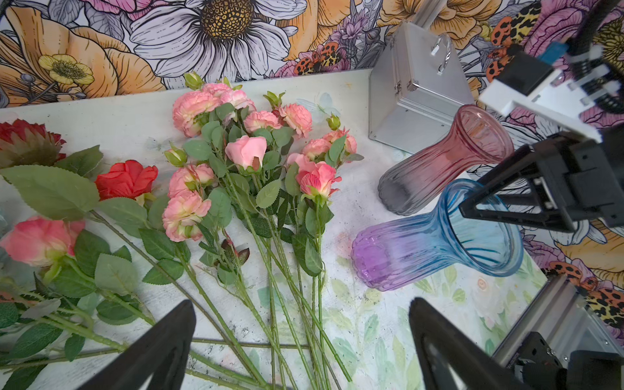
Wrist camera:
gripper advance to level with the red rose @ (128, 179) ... 0.225 metres
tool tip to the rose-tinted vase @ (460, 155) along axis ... 0.251 metres
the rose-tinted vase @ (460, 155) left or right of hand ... right
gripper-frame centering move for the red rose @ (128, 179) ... left: 0.254 metres, then down: 0.043 metres
